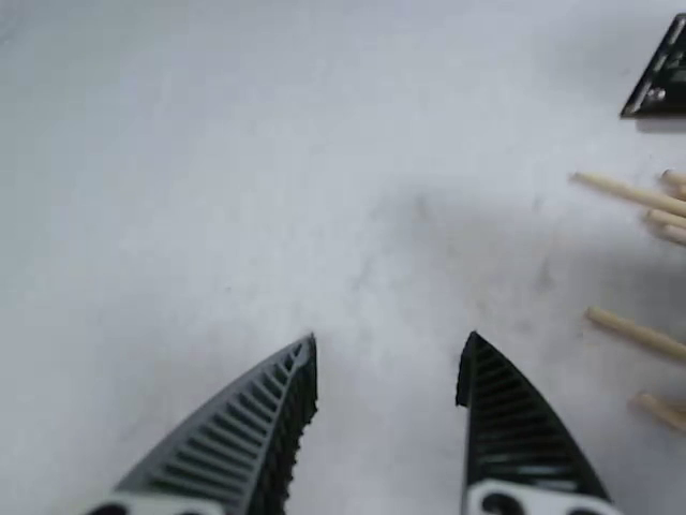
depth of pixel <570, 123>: 220 mm
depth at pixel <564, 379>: 172 mm
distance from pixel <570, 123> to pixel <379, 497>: 176 mm
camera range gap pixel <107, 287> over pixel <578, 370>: 42 mm
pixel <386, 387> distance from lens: 178 mm
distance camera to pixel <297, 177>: 227 mm
